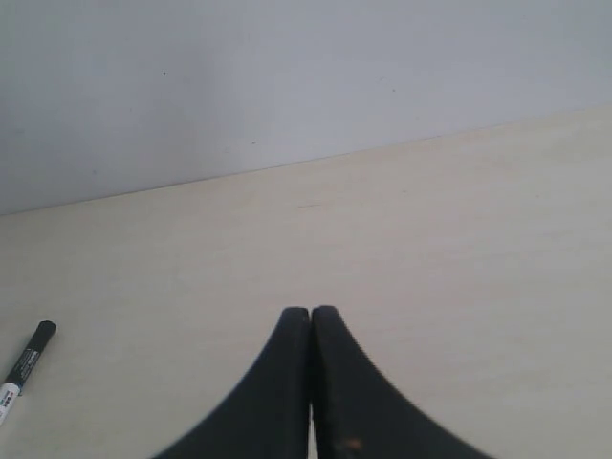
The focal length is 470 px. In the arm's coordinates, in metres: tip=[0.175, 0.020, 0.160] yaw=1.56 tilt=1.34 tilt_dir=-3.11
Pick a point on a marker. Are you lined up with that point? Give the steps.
Marker: pixel (15, 380)
Spot straight below the gripper: below the image
Gap right in the image ≈ -0.275 m
Gap up in the image ≈ 0.165 m
Image right, in the arm's axes = (cos(yaw), sin(yaw)) = (cos(1.56), sin(1.56)) = (0.011, 1.000)
Image up, in the arm's axes = (-sin(yaw), cos(yaw)) = (-1.000, 0.011)
Move = gap right × image right + gap up × image up = -0.275 × (0.011, 1.000) + 0.165 × (-1.000, 0.011) = (-0.168, -0.273) m
New position = tip + move = (0.175, 0.020) + (-0.168, -0.273) = (0.007, -0.253) m
Length of the move = √((-0.168)² + (-0.273)²) = 0.321 m
Lined up (within 0.02 m)? 0.321 ≥ 0.02, so no
